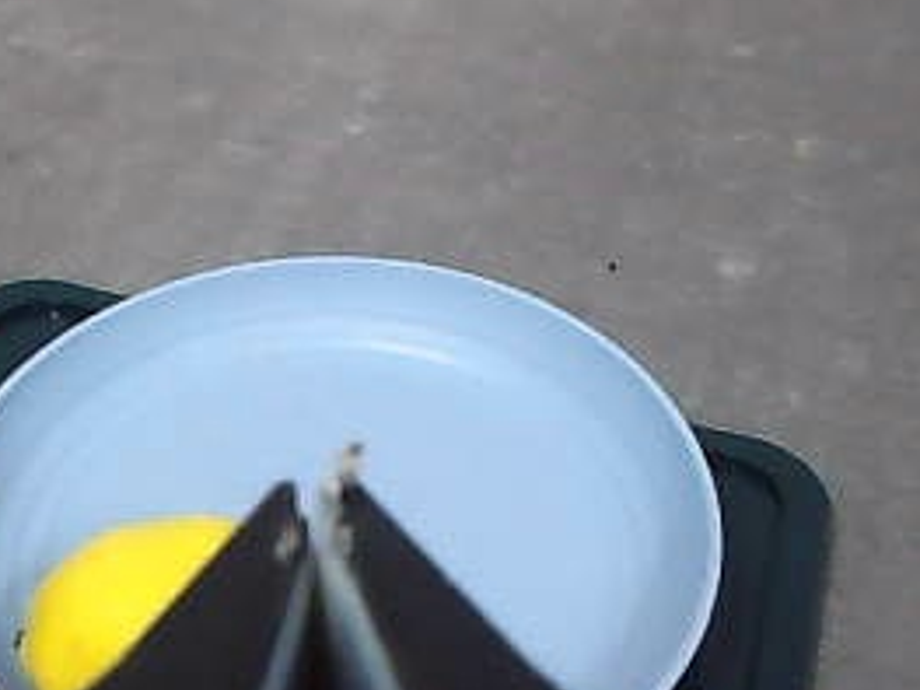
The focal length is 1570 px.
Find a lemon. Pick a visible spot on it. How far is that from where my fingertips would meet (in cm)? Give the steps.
Where the fingertips would meet: at (327, 598), depth ≈ 12.3 cm
Lemon: at (113, 590), depth ≈ 34.7 cm
Ahead = object depth − fingertip depth = 34.7 − 12.3 = 22.4 cm
Right of the fingertips ≈ -4.5 cm
Down from the fingertips ≈ 5.2 cm
Distance = √(ahead² + right² + down²) = √(22.4² + (-4.5)² + 5.2²) = 23.4 cm
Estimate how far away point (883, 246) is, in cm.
54.0
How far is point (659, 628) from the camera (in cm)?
37.6
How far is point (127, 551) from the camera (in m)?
0.35
